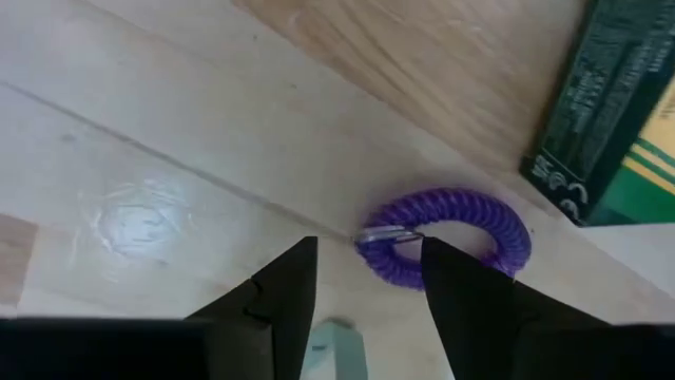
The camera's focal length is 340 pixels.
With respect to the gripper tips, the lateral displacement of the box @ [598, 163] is 2 in to the right.
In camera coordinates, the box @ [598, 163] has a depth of 3 in.
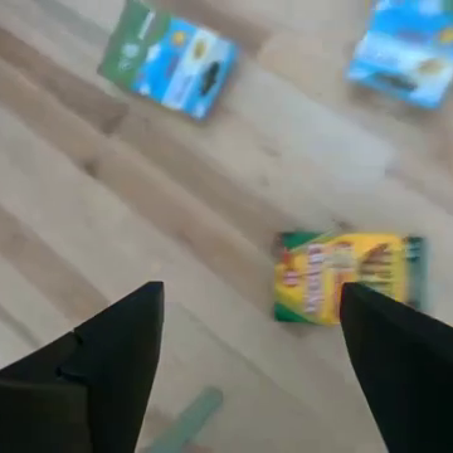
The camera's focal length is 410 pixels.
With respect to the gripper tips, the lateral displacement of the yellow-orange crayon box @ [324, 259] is 3 in to the right.
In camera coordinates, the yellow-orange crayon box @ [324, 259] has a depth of 13 in.
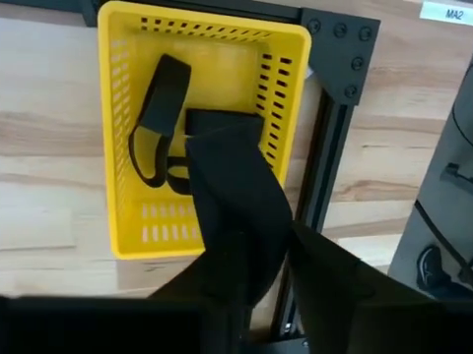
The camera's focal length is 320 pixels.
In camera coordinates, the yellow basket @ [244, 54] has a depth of 9 in.
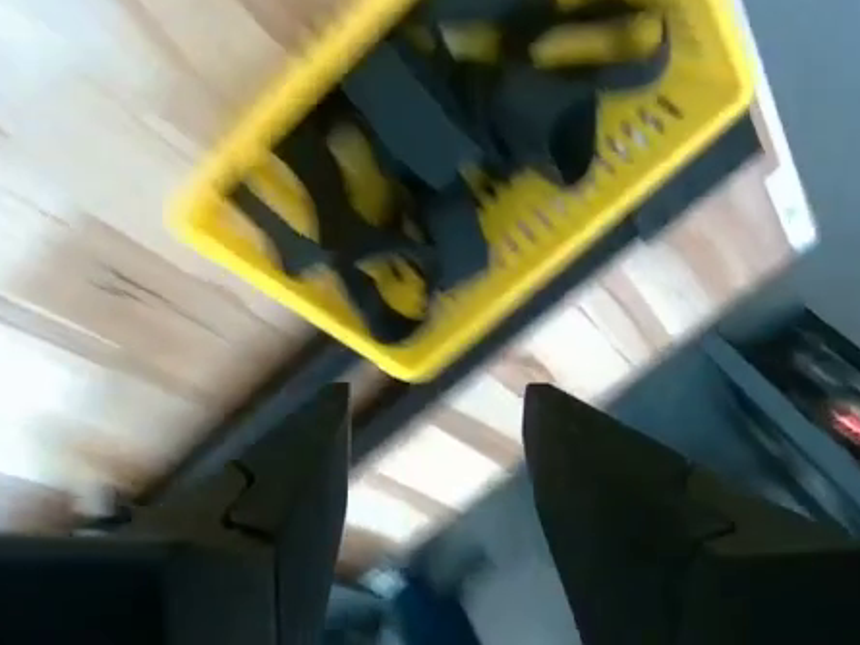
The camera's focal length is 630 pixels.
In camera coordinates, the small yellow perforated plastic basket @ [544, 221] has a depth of 9 in.
